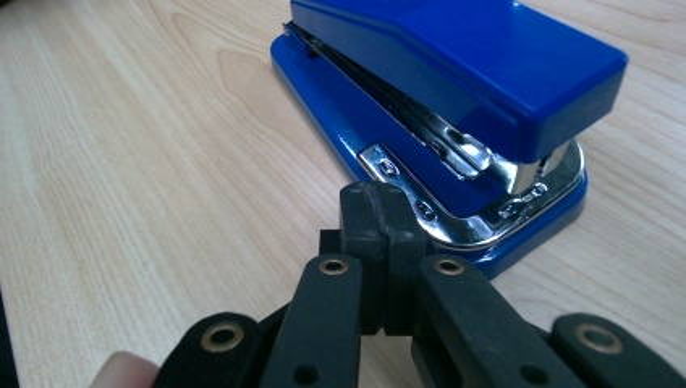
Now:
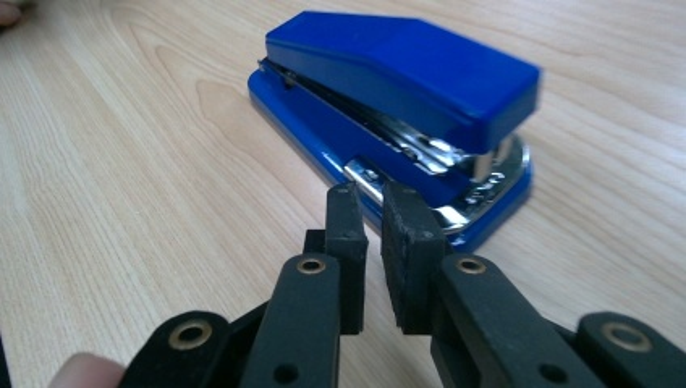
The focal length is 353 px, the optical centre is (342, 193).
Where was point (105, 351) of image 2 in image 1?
[120, 349]
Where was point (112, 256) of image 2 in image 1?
[127, 241]
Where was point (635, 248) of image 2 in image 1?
out of view
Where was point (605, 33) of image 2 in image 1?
out of view
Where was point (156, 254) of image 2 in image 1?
[175, 241]
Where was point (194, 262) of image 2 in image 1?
[218, 252]
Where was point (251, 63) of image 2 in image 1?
[276, 32]
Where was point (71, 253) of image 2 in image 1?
[83, 236]
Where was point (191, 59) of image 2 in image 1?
[211, 27]
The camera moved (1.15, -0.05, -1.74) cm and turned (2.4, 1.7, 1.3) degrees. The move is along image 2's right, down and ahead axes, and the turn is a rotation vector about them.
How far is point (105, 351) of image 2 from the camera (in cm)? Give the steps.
In image 1: (120, 349)
Lens distortion: small
Without the rotation = (120, 349) rotated by (-2.4, -1.7, -1.3) degrees = (104, 376)
Parallax in y = 376 − 351 = 25 px
Pixels from centre = 376 − 193 = 183 px
Depth = (focal length × move down − pixels from centre × move ahead) / parallax = (353 × (-0.05) − 183 × (-1.74)) / 25 = (-17.65 − (-318.42)) / 25 = 300.77 / 25 = 12.0 cm
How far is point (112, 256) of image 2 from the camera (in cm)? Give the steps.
In image 1: (127, 241)
Lens distortion: small
Without the rotation = (127, 241) rotated by (-2.4, -1.7, -1.3) degrees = (112, 262)
Parallax in y = 262 − 256 = 6 px, too small to triangulate
Estimated depth ≈ 14.4 cm
